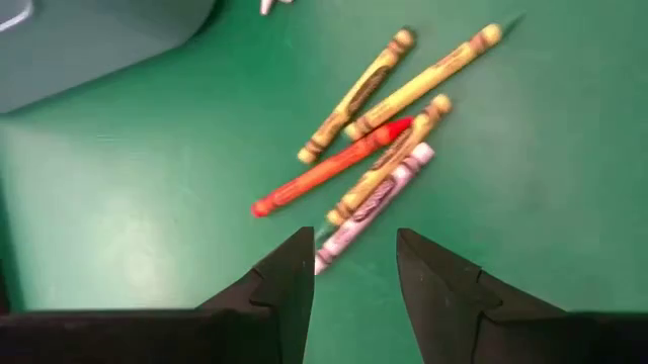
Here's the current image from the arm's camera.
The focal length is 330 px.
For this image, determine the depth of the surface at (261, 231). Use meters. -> about 0.178 meters
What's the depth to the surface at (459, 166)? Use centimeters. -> about 14.8 centimeters
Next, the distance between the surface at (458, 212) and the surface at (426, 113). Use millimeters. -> about 47 millimeters
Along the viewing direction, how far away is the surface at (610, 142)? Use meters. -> about 0.131 meters
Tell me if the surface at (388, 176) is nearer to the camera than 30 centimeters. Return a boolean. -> true
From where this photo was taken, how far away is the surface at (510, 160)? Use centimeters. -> about 14.2 centimeters
